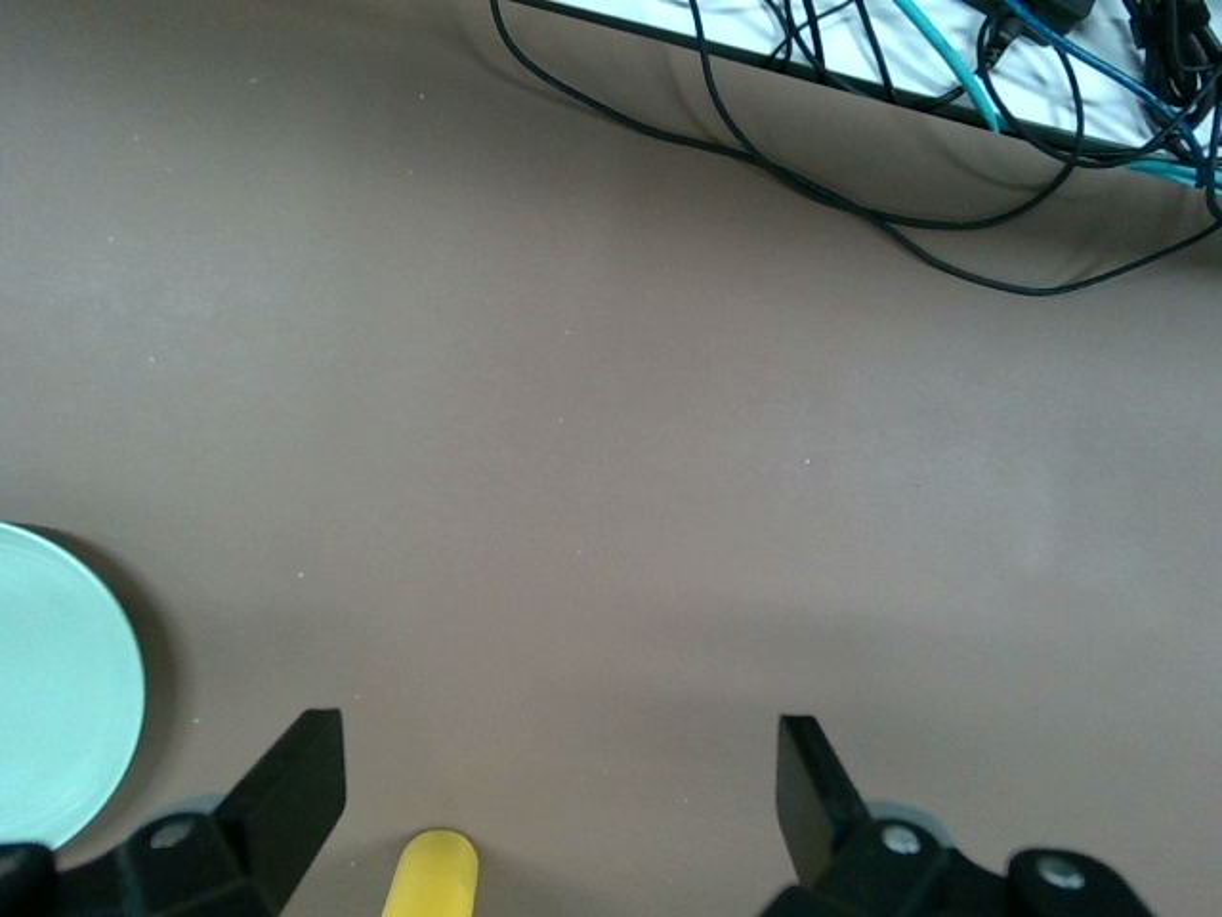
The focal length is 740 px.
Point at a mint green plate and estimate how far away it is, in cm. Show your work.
Position in the image: (69, 654)
Edge pixels: (72, 556), (72, 837)
Apparent span = 837 - 556 = 281 px
True span: about 15.2 cm
Depth = focal length * true span / apparent span = 740 * 15.2 / 281 = 40.0 cm
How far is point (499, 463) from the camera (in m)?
0.450
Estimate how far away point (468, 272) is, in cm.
44.9
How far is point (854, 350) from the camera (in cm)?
47.9
